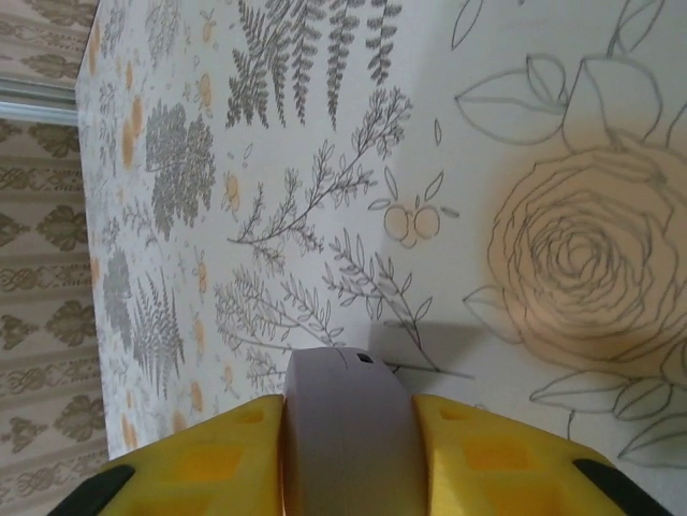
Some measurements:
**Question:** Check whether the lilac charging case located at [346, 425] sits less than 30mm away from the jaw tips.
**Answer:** yes

